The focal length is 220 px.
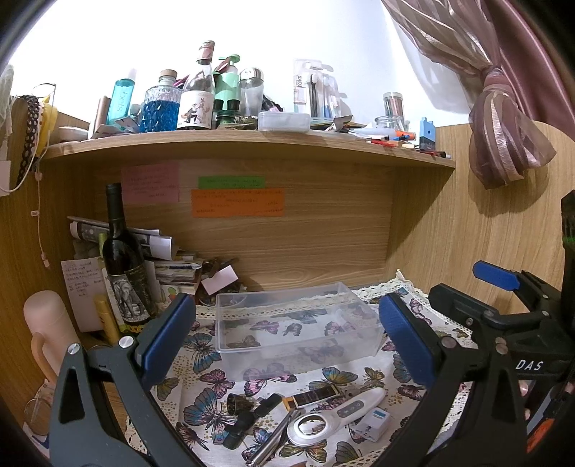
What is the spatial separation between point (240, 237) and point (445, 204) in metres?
0.475

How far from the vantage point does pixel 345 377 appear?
0.280m

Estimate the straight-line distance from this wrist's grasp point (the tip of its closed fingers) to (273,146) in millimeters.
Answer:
230

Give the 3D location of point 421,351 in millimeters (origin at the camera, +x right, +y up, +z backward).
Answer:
(51, -45, -63)

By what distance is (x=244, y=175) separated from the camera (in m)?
0.468

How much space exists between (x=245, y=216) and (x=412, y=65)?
0.662 meters

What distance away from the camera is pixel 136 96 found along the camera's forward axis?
0.358m

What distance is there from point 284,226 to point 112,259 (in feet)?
1.224

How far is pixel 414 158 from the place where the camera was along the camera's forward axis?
1.055 ft

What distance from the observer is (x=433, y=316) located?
0.408 m

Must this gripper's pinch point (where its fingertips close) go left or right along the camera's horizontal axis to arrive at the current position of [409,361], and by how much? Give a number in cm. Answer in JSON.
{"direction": "right", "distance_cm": 5.0}

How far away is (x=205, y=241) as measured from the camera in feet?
1.567

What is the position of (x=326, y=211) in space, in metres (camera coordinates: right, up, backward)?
(0.095, 0.050, -0.540)

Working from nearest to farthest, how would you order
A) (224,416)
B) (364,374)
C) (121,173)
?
(224,416) < (364,374) < (121,173)

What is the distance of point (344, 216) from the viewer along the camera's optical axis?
556mm

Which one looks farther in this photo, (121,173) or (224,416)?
(121,173)

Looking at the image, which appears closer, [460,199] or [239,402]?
[239,402]

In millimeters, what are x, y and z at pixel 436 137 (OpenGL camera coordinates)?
(345, 220, -394)

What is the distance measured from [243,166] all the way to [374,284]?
44.4 centimetres

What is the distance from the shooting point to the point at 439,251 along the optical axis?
418 millimetres

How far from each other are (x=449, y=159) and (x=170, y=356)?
1.702ft

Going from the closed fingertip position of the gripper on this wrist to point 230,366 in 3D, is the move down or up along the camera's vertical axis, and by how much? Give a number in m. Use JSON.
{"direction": "down", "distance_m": 0.149}

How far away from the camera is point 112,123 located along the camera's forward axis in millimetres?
221

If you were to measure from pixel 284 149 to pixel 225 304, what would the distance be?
0.992 feet

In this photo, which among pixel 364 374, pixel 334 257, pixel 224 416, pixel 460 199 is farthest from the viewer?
pixel 334 257

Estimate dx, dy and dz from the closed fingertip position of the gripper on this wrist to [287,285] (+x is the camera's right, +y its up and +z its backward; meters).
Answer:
(-0.001, -0.101, -0.426)

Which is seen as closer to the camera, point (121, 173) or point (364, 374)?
point (364, 374)
